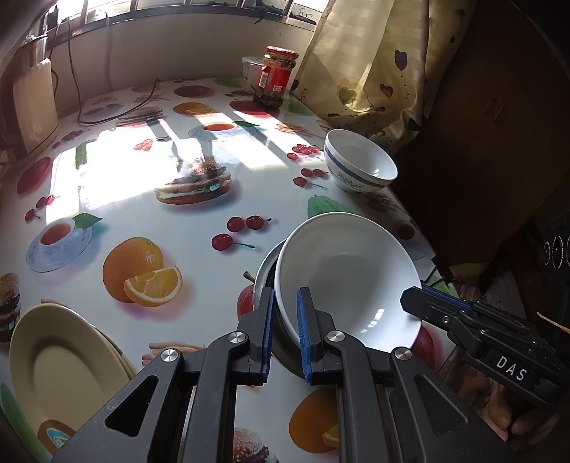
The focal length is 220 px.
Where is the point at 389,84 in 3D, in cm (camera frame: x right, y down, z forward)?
(33.6, -48.7, 50.1)

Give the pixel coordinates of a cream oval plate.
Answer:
(60, 363)

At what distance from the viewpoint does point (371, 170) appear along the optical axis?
1.005 feet

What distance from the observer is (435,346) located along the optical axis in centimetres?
20.3

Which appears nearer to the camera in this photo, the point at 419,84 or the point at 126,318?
the point at 126,318

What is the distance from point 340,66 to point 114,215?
23.68 inches

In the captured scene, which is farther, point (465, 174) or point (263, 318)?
point (465, 174)

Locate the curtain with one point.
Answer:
(360, 71)

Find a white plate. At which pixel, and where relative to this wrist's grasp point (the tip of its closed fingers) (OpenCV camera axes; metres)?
[347,281], offset (0.050, -0.002, 0.033)

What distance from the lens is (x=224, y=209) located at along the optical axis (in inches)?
8.98

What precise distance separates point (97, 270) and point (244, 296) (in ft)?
0.48

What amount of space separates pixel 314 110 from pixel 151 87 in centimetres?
45.3

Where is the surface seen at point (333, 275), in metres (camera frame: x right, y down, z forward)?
(0.038, 0.027, 0.161)

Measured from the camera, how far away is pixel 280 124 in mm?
372

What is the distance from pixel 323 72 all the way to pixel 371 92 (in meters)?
0.15

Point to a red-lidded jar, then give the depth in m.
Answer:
(276, 78), 0.344 m

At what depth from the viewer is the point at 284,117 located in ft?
1.30

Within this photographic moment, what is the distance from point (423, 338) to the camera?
0.20 meters

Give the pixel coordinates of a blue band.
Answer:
(340, 166)

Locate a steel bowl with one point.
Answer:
(262, 281)

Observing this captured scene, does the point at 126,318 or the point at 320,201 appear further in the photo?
the point at 320,201

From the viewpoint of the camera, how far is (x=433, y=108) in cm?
66.7

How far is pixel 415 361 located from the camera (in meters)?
0.06
